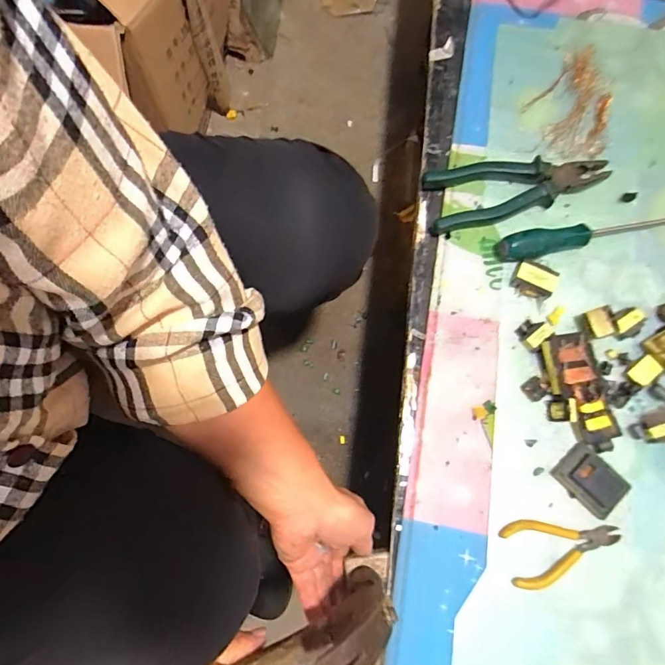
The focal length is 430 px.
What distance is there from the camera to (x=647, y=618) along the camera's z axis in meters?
0.38

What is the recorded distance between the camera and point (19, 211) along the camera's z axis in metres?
0.17

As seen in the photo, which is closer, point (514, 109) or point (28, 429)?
point (28, 429)

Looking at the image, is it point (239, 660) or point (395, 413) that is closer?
point (239, 660)

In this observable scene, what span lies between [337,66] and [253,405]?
85.0 centimetres

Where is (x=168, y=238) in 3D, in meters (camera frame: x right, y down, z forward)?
(-0.095, -0.055, 0.252)

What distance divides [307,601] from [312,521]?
0.09 m

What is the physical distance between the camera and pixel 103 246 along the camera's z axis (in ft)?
0.68

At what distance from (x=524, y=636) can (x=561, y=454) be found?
160mm

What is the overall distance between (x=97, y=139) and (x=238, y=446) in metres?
0.21

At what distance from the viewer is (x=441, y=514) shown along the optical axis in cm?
40.1

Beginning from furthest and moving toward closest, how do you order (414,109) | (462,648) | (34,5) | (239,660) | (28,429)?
(414,109)
(462,648)
(239,660)
(28,429)
(34,5)

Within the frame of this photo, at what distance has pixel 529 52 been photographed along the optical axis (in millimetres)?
534

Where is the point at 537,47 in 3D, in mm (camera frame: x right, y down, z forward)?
(254, -352, 534)

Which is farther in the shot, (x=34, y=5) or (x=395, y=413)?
(x=395, y=413)

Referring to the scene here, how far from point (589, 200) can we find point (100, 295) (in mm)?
499

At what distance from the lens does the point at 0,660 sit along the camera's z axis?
23.7 centimetres

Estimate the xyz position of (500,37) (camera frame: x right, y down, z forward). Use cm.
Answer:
(20.9, -36.7, 53.8)

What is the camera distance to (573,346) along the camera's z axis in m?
0.42

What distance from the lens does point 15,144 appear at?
150 mm

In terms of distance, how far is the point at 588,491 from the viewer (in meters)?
0.39

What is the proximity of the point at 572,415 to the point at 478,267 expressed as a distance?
6.85 inches

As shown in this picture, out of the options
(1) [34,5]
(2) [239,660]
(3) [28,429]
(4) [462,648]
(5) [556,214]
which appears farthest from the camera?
(5) [556,214]
